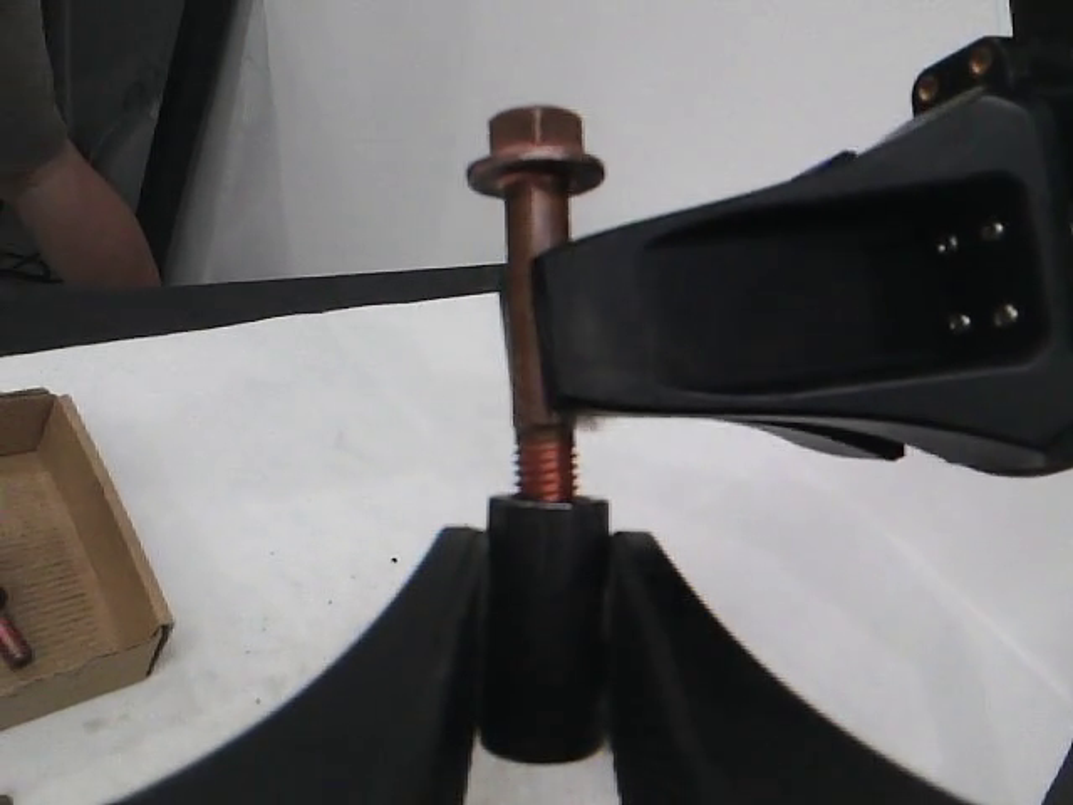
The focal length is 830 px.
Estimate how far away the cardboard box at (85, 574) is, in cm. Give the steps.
Physical span ≈ 13.1 cm
Edge pixels: (85, 430), (85, 700)
Apparent span = 700 − 430 = 270 px
Depth = focal length × physical span ÷ apparent span = 830 × 13.1 ÷ 270 = 40.3 cm
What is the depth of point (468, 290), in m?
0.790
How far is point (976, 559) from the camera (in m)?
0.737
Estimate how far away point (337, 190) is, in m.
1.263
